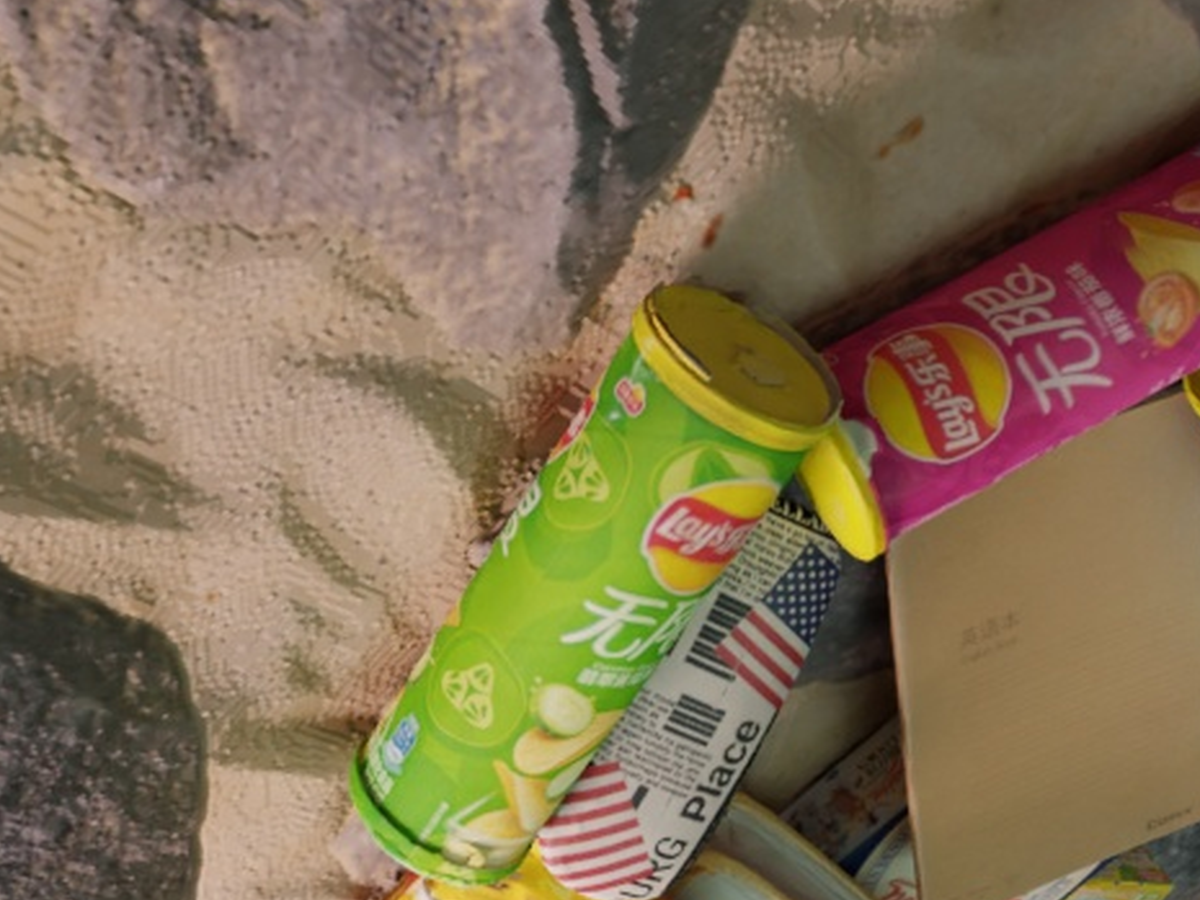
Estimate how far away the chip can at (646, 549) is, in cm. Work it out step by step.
Edge pixels: (795, 334), (447, 882)
True span across the view ≈ 21.4 cm
Span in the image = √((795 - 447)² + (882 - 334)²) = 649 px
Focal length ≈ 2370 px
Distance = focal length × true span / span in the image = 2370 × 21.4 / 649 = 78.1 cm
